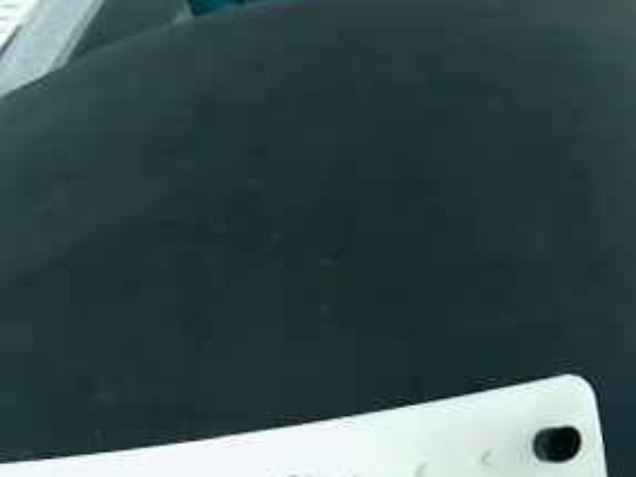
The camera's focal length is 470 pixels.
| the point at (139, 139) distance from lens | 0.188 m |
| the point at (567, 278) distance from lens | 0.149 m |
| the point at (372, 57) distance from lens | 0.196 m |
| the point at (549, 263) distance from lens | 0.152 m |
